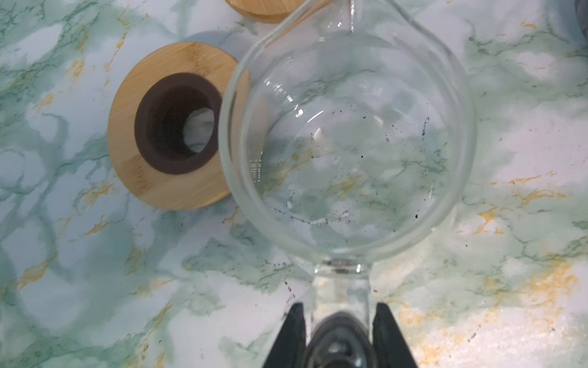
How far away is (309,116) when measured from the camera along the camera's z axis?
207 mm

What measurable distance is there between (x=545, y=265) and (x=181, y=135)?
24.7 centimetres

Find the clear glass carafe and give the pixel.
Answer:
[347, 135]

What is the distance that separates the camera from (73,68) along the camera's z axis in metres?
0.257

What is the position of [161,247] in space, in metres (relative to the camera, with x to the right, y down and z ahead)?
(-0.088, 0.039, 0.235)

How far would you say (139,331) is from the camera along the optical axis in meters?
0.237

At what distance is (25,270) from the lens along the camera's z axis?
0.261m

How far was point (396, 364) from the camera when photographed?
7.2 cm

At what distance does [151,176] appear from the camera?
208 millimetres

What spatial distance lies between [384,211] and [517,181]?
8.2 centimetres

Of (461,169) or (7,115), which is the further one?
(7,115)

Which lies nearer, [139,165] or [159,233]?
[139,165]

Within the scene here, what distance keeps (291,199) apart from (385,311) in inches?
4.95

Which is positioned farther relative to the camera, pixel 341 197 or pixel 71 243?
pixel 71 243

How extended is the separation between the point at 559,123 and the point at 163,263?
271 mm

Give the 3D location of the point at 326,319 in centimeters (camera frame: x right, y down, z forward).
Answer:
(1.0, 3.3, 8.8)

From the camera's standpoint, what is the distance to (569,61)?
16.4 centimetres

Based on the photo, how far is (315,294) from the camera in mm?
98
